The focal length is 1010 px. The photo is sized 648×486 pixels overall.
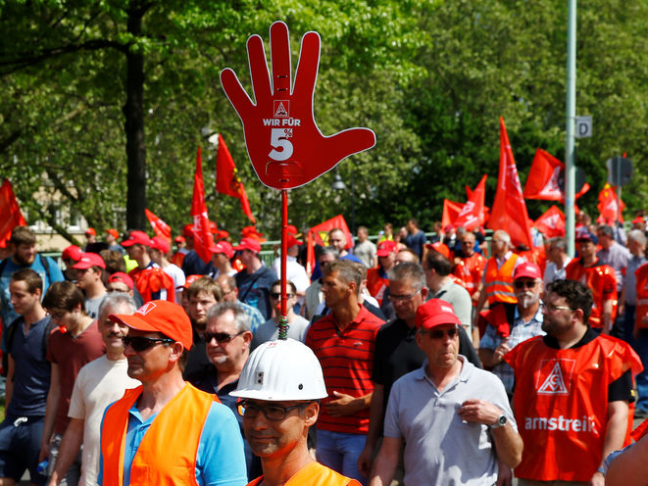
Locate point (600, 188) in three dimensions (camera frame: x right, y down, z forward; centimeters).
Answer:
(1185, -233, 4299)

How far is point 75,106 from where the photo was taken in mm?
25191

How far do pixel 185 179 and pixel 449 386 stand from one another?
69.8 feet

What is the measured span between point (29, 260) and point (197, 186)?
424 centimetres

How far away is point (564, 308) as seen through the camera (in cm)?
507

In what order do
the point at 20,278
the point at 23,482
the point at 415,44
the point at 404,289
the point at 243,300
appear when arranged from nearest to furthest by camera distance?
the point at 404,289 < the point at 20,278 < the point at 23,482 < the point at 243,300 < the point at 415,44

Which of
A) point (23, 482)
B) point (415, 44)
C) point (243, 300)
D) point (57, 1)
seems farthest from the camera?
point (415, 44)

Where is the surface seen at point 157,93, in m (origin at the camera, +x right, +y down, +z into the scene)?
(-3.14, -2.82, 19.05)

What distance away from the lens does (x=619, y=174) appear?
19.8 m

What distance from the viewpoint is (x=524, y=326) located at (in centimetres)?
655

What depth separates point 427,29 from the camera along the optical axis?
148ft

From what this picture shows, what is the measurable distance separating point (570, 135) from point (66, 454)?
1541 centimetres

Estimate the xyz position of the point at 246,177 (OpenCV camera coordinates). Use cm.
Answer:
(-202, -170, 2639)

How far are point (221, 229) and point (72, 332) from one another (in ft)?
72.7

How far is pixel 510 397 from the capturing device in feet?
23.8

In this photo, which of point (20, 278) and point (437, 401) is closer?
point (437, 401)

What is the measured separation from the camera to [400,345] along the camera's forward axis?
5.64 m

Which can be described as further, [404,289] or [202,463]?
[404,289]

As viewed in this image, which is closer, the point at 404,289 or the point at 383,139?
the point at 404,289

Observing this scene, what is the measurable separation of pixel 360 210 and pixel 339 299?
3424cm

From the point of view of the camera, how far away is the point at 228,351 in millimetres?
5265

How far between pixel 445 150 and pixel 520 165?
135 inches

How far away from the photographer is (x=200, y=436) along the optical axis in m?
3.47
